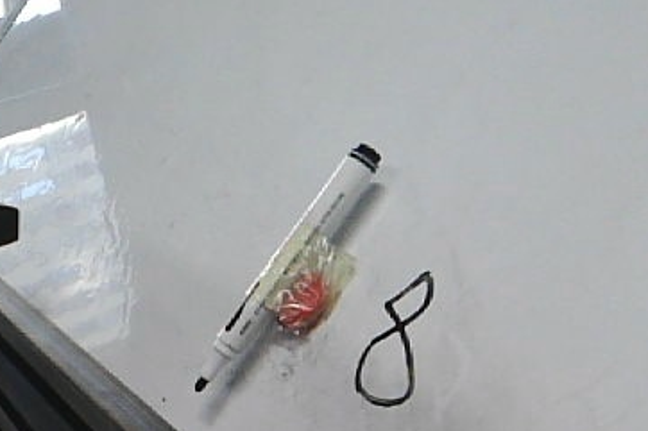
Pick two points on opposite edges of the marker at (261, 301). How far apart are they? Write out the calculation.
Real size ~ 14.6 cm
Edges: (196, 390), (373, 150)
Size in the image = sqrt((373 - 196)**2 + (390 - 150)**2) = 298 px
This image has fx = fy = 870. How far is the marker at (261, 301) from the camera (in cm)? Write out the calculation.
Depth = focal length * real size / size in the image = 870 * 14.6 / 298 = 42.6 cm
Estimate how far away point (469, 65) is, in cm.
41.0
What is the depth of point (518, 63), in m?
0.389
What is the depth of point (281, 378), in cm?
40.4
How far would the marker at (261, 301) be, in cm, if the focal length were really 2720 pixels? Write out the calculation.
Depth = focal length * real size / size in the image = 2720 * 14.6 / 298 = 133.3 cm
